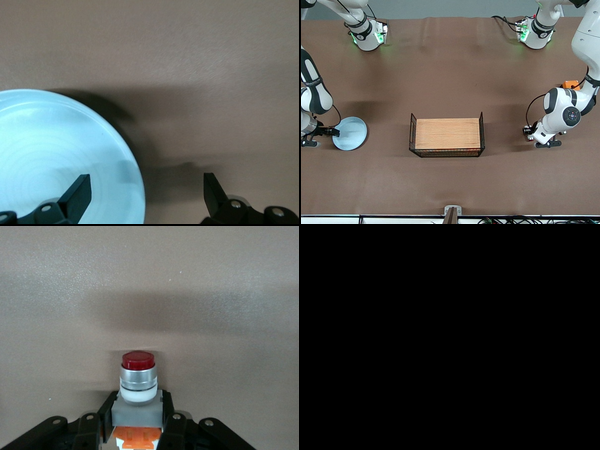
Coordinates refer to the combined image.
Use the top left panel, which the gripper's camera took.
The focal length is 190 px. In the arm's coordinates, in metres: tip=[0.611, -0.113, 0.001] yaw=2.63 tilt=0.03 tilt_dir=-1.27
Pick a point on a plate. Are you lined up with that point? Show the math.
Plate: pixel (54, 151)
Spot straight below the gripper: (147, 174)
Gap right in the image ≈ -0.079 m
Gap up in the image ≈ 0.023 m
Image right, in the arm's axes = (cos(yaw), sin(yaw)) = (cos(2.63), sin(2.63)) = (-0.872, 0.490)
Image up, in the arm's axes = (-sin(yaw), cos(yaw)) = (-0.490, -0.872)
Move = gap right · image right + gap up · image up = -0.079 · (-0.872, 0.490) + 0.023 · (-0.490, -0.872) = (0.058, -0.059) m
New position = tip + move = (0.611, -0.113) + (0.058, -0.059) = (0.669, -0.172) m
Distance to move = √(0.058² + (-0.059)²) = 0.083 m
Lined up (within 0.02 m)? 0.083 ≥ 0.02, so no
